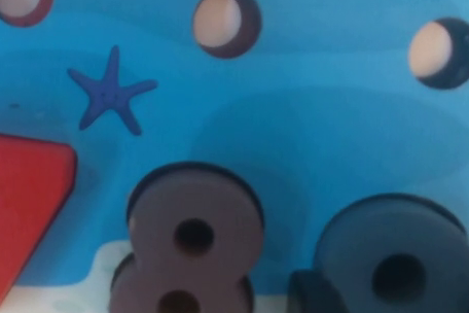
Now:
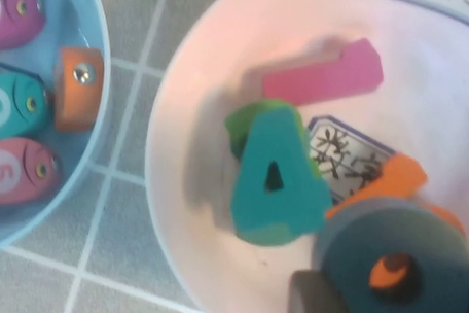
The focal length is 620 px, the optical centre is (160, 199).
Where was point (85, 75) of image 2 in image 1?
out of view
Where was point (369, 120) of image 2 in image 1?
out of view
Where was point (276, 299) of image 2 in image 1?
out of view
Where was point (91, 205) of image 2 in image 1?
out of view
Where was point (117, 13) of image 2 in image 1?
out of view
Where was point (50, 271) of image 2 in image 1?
out of view
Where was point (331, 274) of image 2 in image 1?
on the gripper
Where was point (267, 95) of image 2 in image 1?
out of view
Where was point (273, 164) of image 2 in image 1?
out of view
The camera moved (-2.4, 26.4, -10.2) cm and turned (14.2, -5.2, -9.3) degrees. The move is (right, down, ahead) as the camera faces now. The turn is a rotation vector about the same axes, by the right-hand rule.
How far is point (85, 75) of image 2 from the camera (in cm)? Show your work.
Match in image 1: out of view, so can't triangulate
Depth by eye ≈ 19.2 cm
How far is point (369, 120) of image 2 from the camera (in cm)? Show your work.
Match in image 1: out of view, so can't triangulate
Depth by eye ≈ 21.3 cm
